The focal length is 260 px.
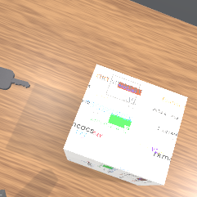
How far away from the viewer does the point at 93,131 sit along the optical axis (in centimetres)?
18.0

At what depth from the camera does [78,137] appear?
0.582 feet

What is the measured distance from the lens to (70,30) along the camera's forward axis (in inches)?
11.67

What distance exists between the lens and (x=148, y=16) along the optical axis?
1.021 feet

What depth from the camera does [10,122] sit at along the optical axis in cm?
25.6
